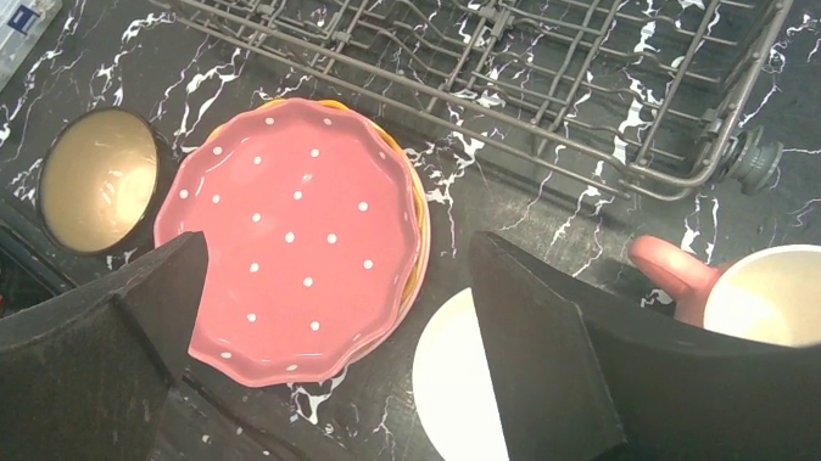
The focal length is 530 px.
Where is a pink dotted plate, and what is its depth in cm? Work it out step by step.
Position in the image: (294, 187)
Opposite edges: (254, 111), (333, 375)
Size in the image = sqrt((333 - 254)**2 + (375 - 111)**2) = 276 px
Actual size ~ 19.4 cm
Distance from the camera = focal length * actual size / size in the image = 530 * 19.4 / 276 = 37.3 cm
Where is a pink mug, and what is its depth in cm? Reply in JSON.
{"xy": [777, 297], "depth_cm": 29.3}
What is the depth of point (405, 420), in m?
0.365
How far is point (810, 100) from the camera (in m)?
0.335
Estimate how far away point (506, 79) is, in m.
0.401
